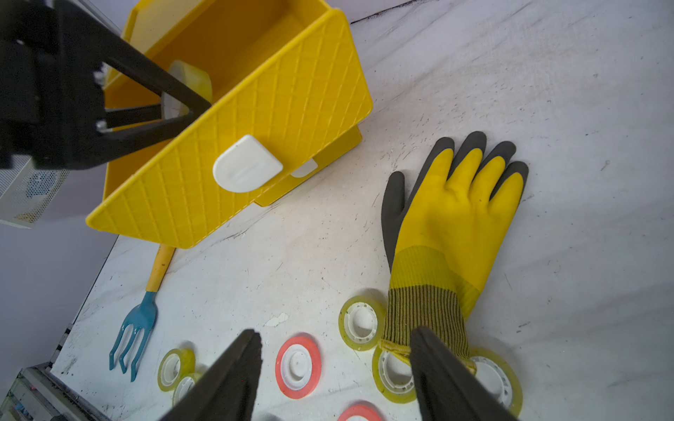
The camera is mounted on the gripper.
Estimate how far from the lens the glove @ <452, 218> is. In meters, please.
Approximately 0.229 m.
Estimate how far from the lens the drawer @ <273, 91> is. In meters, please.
Approximately 0.128 m.
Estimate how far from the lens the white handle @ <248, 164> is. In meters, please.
Approximately 0.145 m.
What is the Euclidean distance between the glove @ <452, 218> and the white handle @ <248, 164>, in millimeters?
It's about 191 mm.
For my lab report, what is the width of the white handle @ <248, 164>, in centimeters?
That'd be about 3.8 cm.
